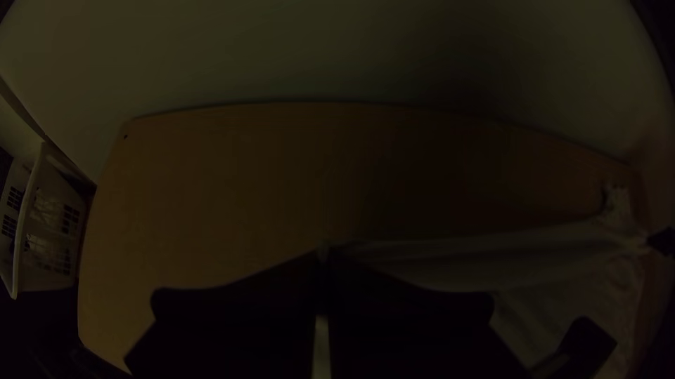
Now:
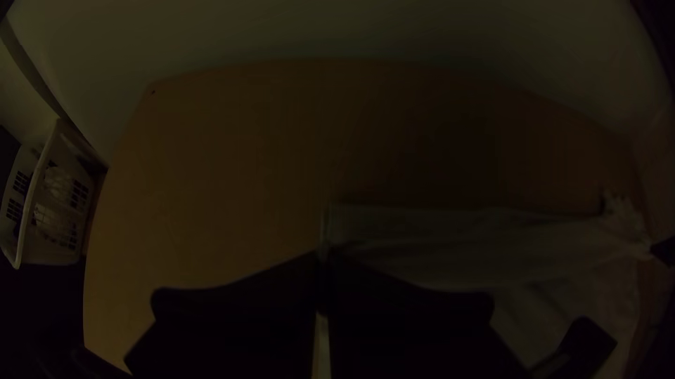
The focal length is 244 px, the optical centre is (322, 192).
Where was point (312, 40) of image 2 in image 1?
[310, 76]
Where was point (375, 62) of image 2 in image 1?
[391, 111]
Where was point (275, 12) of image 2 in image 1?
[260, 40]
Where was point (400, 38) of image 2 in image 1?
[424, 77]
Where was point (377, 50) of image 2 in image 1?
[393, 89]
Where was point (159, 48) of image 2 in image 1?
[127, 83]
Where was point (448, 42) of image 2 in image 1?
[482, 82]
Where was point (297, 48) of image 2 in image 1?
[291, 85]
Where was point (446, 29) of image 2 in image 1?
[482, 67]
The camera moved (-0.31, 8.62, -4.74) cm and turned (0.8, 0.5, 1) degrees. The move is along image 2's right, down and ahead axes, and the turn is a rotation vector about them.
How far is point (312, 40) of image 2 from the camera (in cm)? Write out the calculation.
In image 1: (310, 76)
Lens distortion: too large to triangulate
Depth: about 27.1 cm
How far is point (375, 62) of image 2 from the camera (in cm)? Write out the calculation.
In image 1: (391, 111)
Lens distortion: too large to triangulate
Depth: about 26.8 cm
